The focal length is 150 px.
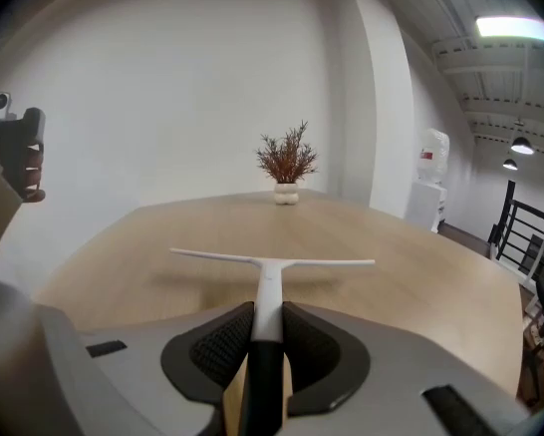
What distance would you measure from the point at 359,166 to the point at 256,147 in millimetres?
931

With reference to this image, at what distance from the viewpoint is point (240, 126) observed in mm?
1000

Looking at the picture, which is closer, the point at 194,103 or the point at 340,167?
the point at 194,103

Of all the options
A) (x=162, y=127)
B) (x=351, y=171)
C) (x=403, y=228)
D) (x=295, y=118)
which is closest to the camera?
(x=403, y=228)

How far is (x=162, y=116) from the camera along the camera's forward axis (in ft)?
2.608

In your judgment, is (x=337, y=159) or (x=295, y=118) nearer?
(x=295, y=118)

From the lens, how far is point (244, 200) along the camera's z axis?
0.945 m

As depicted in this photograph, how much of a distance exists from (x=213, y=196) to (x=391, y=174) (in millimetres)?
1606

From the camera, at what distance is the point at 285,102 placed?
102.6 cm

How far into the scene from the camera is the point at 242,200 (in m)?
0.946

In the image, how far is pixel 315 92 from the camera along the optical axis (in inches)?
41.57

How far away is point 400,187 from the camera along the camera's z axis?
4.288ft

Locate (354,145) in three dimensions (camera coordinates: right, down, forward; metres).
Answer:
(0.764, -0.677, 1.230)

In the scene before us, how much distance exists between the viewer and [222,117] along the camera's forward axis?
0.937 metres

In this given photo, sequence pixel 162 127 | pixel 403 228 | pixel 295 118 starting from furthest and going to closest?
pixel 295 118 → pixel 162 127 → pixel 403 228

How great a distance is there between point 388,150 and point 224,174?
4.634 feet

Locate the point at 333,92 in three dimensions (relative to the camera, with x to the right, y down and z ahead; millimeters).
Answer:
(564, -1150, 1096)

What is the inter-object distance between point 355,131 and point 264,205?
3.739ft

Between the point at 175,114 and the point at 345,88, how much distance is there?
1.487 meters

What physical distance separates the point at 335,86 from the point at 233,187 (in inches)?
51.91

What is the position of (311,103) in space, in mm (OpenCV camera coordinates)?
(337, -973, 1085)

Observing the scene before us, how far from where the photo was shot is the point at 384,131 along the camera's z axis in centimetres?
100.6

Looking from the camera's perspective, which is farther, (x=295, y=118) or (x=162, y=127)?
(x=295, y=118)
